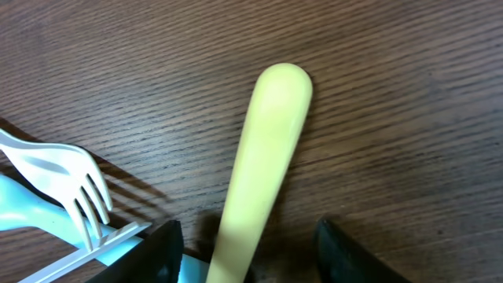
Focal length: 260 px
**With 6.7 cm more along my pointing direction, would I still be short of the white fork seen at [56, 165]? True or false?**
False

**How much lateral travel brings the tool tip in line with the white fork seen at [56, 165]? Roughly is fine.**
9 cm to the left

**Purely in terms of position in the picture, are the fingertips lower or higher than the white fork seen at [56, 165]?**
Lower

